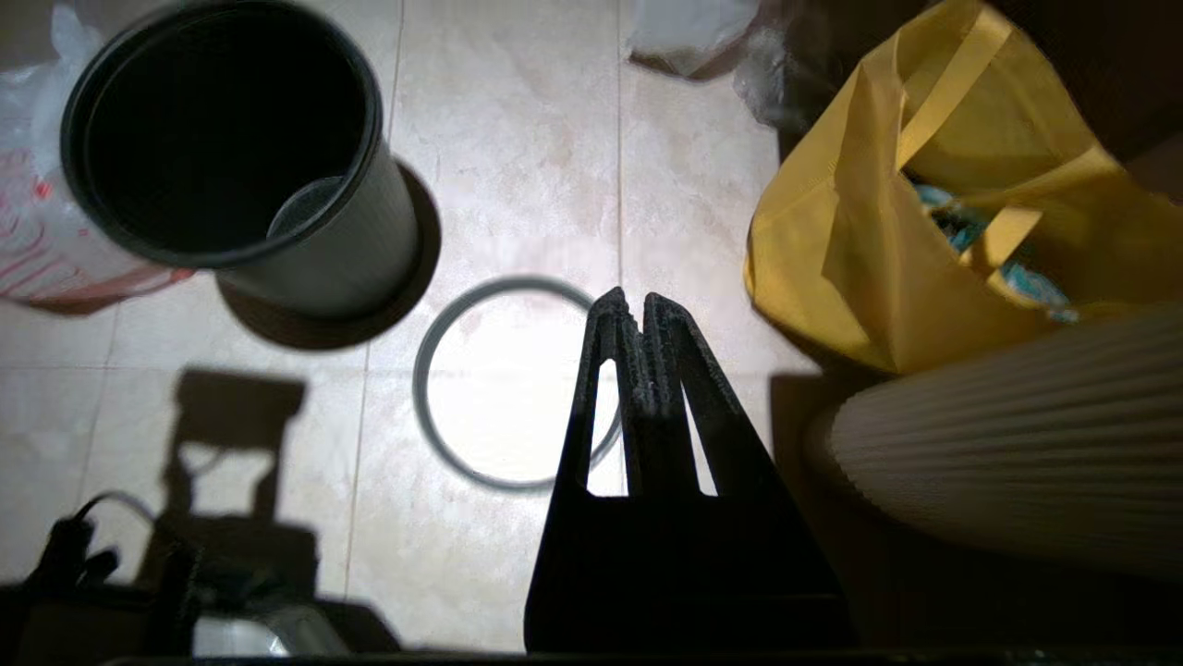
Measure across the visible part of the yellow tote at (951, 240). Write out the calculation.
Physical size ≈ 28.7 cm
Edges: (832, 348), (1083, 122)
Size in pixels = √((1083 − 832)² + (348 − 122)²) = 338 px
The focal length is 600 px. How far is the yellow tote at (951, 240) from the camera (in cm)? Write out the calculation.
Distance = focal length × physical size ÷ size in pixels = 600 × 28.7 ÷ 338 = 50.9 cm
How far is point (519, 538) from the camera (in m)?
0.670
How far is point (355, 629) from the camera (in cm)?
63.9
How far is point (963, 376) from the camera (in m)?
0.460
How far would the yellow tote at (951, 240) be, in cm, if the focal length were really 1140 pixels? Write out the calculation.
Distance = focal length × physical size ÷ size in pixels = 1140 × 28.7 ÷ 338 = 96.8 cm
